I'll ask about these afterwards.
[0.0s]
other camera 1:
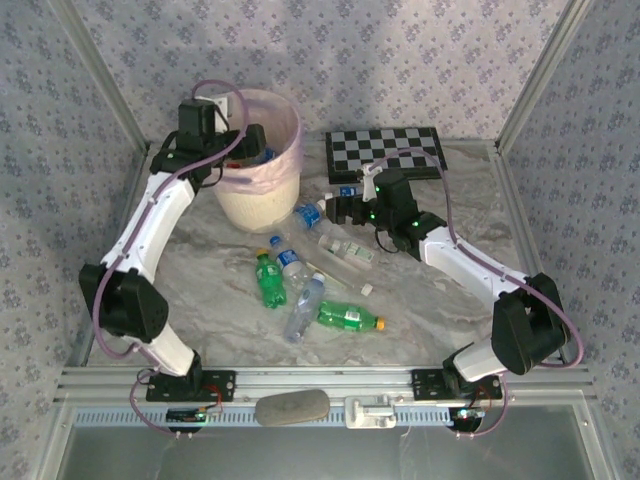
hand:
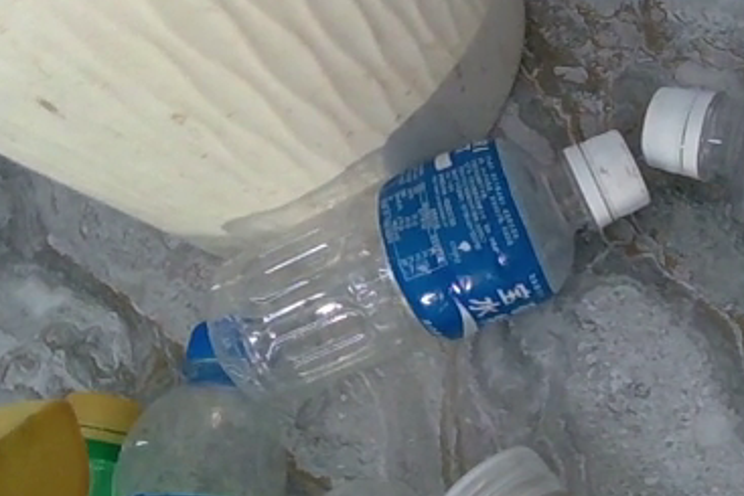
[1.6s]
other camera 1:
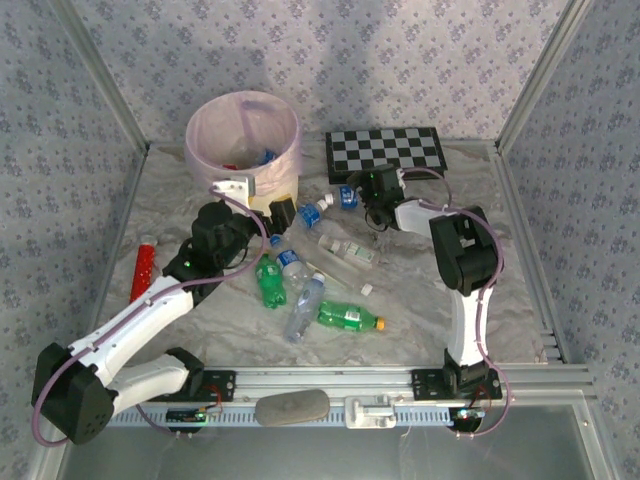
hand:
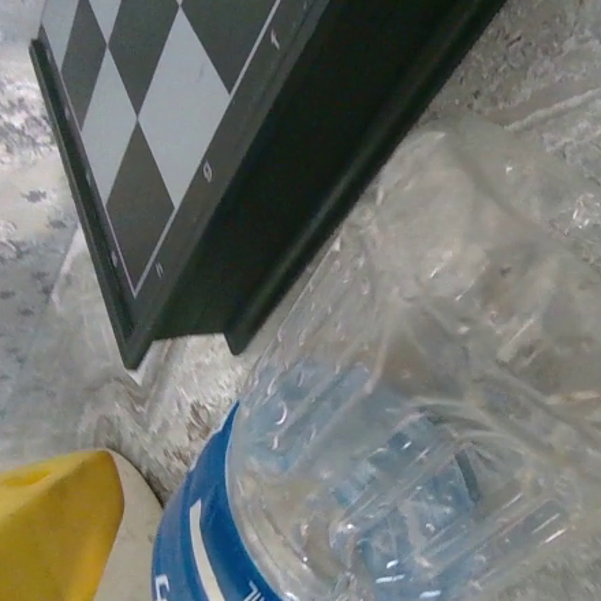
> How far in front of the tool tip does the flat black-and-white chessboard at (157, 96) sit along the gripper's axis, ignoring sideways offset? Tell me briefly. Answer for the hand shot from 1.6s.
The flat black-and-white chessboard at (157, 96): 9.8 centimeters.
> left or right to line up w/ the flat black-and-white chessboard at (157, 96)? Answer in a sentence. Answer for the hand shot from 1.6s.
I'd say left.
